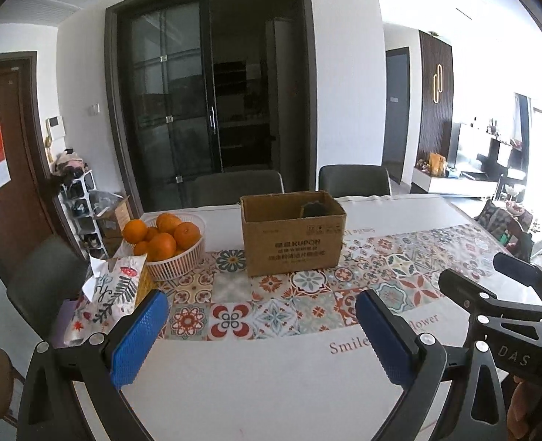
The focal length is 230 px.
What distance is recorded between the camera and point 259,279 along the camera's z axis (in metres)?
0.543

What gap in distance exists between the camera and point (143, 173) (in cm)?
168.2

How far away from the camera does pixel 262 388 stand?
305mm

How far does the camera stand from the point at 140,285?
40.9 cm

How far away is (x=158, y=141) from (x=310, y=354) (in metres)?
1.784

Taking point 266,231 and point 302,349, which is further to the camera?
point 266,231

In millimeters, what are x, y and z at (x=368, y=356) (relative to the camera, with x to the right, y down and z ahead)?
(185, 251, 343)

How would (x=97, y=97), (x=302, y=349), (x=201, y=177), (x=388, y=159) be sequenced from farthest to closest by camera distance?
1. (x=388, y=159)
2. (x=97, y=97)
3. (x=201, y=177)
4. (x=302, y=349)

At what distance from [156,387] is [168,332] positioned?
13.0cm

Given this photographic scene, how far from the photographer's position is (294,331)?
0.409 metres

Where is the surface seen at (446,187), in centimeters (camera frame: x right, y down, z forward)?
(231.7, -44.3, 231.0)

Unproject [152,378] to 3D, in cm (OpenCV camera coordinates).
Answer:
(-21.6, 29.1, 30.1)

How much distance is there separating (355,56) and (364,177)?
1.088 metres

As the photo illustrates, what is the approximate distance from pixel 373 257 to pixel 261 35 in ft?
6.177

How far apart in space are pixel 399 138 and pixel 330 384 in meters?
3.545

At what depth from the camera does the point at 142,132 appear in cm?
151.5

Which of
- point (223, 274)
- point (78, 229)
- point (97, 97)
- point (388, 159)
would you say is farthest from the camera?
point (388, 159)

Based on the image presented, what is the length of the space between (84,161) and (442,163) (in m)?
3.875

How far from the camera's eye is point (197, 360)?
349 millimetres

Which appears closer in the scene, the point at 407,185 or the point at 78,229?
the point at 78,229

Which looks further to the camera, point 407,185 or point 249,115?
point 407,185

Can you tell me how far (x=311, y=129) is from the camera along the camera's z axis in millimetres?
1558

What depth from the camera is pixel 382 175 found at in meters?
0.986
